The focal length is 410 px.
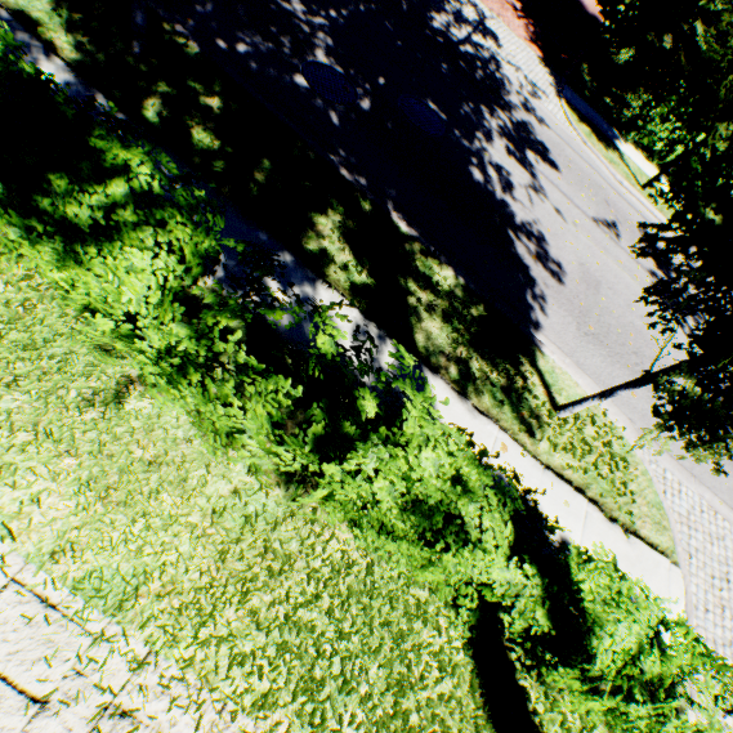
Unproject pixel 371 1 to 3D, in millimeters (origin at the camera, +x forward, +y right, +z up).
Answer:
(9901, 130, 8986)

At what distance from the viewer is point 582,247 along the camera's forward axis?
9.43m

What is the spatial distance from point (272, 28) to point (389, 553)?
904 centimetres

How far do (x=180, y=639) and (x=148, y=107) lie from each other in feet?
19.6

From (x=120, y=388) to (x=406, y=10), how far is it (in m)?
12.2

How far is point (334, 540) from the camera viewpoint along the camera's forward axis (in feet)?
13.8

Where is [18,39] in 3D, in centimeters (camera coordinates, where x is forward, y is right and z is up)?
(483, -417, 393)

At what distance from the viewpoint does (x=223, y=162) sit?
17.8ft

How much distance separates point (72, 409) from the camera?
3.61 m

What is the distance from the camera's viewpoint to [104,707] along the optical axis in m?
3.00

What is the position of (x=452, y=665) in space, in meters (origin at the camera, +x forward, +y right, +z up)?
(4.22, 0.87, -2.99)

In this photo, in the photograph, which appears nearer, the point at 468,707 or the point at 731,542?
the point at 468,707

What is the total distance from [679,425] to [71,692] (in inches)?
223

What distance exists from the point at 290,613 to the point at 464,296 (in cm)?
492

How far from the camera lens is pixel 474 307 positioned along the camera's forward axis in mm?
6595

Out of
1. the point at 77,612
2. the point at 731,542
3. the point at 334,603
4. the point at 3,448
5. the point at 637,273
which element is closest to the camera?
the point at 77,612

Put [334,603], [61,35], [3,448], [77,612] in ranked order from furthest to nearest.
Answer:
[61,35], [334,603], [3,448], [77,612]

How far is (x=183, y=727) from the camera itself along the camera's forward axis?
10.3ft

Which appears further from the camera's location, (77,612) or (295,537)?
(295,537)

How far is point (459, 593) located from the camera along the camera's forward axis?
4.55 meters

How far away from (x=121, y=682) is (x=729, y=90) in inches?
602

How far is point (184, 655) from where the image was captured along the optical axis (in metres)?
3.32

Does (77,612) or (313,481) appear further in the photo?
(313,481)
